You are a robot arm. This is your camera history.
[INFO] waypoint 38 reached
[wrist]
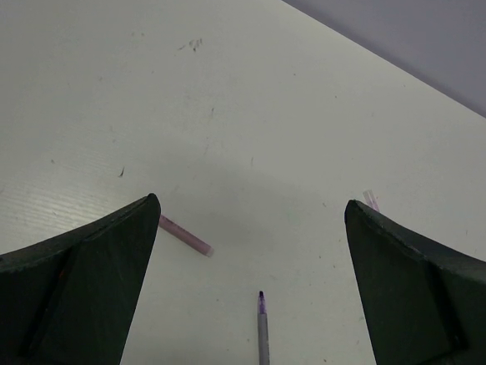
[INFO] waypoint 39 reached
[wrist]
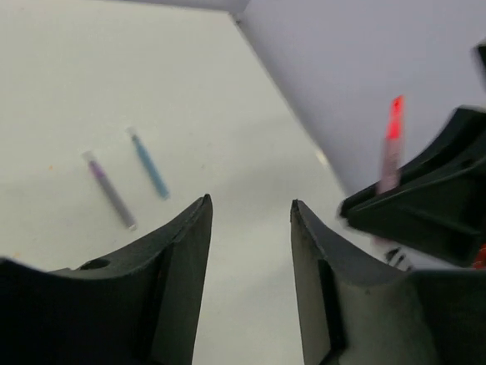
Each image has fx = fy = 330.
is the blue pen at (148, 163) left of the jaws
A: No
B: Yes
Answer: B
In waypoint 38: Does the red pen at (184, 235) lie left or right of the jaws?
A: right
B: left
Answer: B
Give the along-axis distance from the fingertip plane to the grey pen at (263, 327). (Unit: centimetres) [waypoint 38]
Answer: 1.7 centimetres
